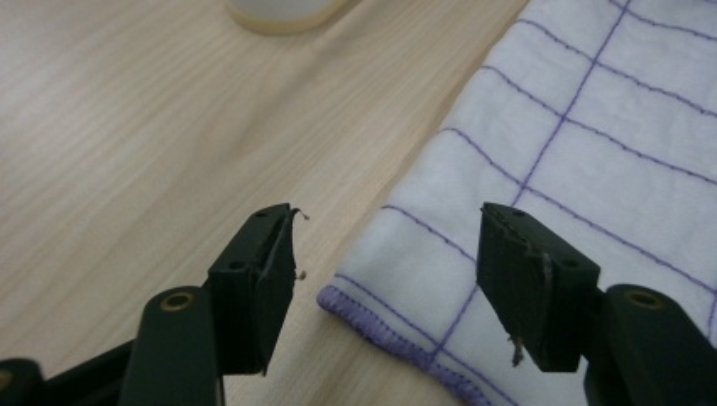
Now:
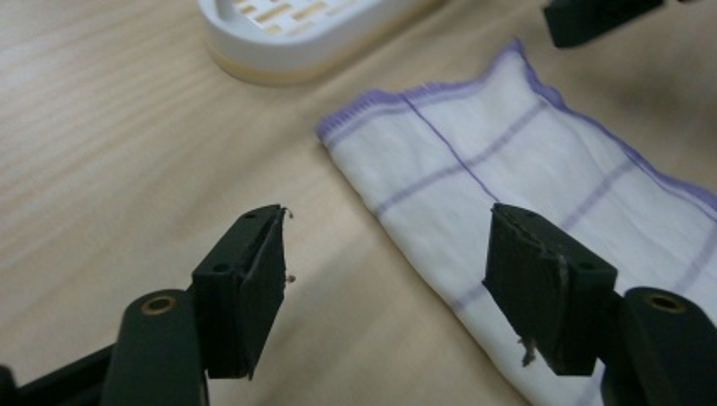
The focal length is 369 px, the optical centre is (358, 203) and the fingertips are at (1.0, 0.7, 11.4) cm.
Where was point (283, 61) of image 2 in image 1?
[297, 8]
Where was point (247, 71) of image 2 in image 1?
[267, 24]
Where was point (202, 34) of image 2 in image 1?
[224, 3]
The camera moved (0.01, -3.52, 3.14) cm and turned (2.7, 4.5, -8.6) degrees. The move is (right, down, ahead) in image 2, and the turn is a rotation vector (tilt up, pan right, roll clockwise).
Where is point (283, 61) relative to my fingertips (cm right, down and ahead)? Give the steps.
In image 1: (297, 8)
Lens distortion: small
Without the rotation = (297, 8) rotated by (-2.7, -4.5, 8.6) degrees = (297, 18)
Disparity in y = 18 - 61 = -43 px
Pixels from centre = 18 - 203 = -185 px
Depth = (focal length × move down - pixels from centre × move ahead) / disparity = (369 × (-3.52) - (-185) × 3.14) / (-43) = (-1298.88 - (-580.9)) / (-43) = -717.98 / (-43) = 16.7 cm
Right of the camera = (x - centre x) × depth / focal length = (283 - 358) × 16.7 / 369 = -3.4 cm
Down from the camera = (y - centre y) × depth / focal length = (61 - 203) × 16.7 / 369 = -6.4 cm
Offset = (right, down, depth) - fingertips = (-3.4, -6.4, 16.7) - (1.0, 0.7, 11.4) = (-4.4, -7.1, 5.3) cm
If I closed now, would that point be between the fingertips? no
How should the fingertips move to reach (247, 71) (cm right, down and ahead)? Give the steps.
In image 1: (267, 24)
Lens distortion: small
Without the rotation = (267, 24) rotated by (-2.7, -4.5, 8.6) degrees = (265, 28)
Disparity in y = 28 - 71 = -43 px
Pixels from centre = 28 - 203 = -175 px
Depth = (focal length × move down - pixels from centre × move ahead) / disparity = (369 × (-3.52) - (-175) × 3.14) / (-43) = (-1298.88 - (-549.5)) / (-43) = -749.38 / (-43) = 17.4 cm
Right of the camera = (x - centre x) × depth / focal length = (247 - 358) × 17.4 / 369 = -5.2 cm
Down from the camera = (y - centre y) × depth / focal length = (71 - 203) × 17.4 / 369 = -6.2 cm
Offset = (right, down, depth) - fingertips = (-5.2, -6.2, 17.4) - (1.0, 0.7, 11.4) = (-6.2, -6.9, 6.0) cm
If I closed now, would that point be between the fingertips? no
